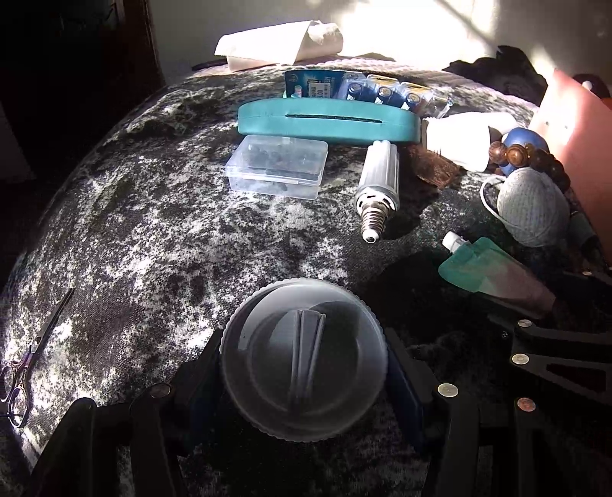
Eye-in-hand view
From this vantage point, how far off is the mottled counter at (134, 229) in centimeters? Digits only.
=> 18.1
What's the depth of pixel (400, 410) in this frame in centimeters? Digits only.
=> 7.9
Which is nearer to the camera, would you say: pixel (290, 471) or pixel (83, 356)?
=> pixel (290, 471)
How far is pixel (177, 267) from me, looking through this camera in centimeters? Digits only.
=> 15.9
